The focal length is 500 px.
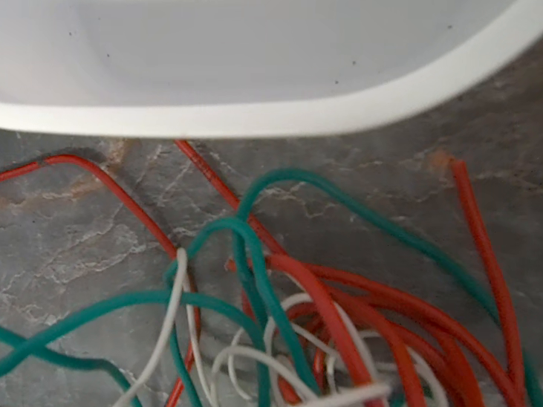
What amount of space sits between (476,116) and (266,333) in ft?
0.25

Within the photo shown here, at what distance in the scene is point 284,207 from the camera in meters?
0.16

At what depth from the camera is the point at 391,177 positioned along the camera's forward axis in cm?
15.1

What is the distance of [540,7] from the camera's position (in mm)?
81

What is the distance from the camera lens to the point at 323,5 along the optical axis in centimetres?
15.1

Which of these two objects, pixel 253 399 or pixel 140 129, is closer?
pixel 140 129

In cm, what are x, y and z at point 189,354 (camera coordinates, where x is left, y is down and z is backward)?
(2.9, 4.8, -16.6)

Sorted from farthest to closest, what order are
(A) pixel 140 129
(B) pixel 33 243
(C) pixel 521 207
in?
(B) pixel 33 243, (C) pixel 521 207, (A) pixel 140 129

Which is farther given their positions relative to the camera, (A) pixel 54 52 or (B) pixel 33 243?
(B) pixel 33 243

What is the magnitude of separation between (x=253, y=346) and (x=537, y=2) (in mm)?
108

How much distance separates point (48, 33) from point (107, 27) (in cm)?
2.1

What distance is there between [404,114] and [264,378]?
8.5 cm

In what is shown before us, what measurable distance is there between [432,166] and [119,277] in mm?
108

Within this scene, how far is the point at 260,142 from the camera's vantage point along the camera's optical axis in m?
0.16

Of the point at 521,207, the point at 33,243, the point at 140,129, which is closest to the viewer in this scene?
the point at 140,129

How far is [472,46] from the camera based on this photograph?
8.3cm

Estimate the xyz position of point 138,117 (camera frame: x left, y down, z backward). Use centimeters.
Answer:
(2.7, -1.6, -9.8)

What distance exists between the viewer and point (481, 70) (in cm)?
8.3

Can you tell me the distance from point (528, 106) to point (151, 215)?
0.370ft

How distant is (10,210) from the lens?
188 mm

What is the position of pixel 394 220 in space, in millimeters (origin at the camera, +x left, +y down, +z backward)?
(-33, 5, -151)

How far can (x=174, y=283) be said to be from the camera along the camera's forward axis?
0.16m
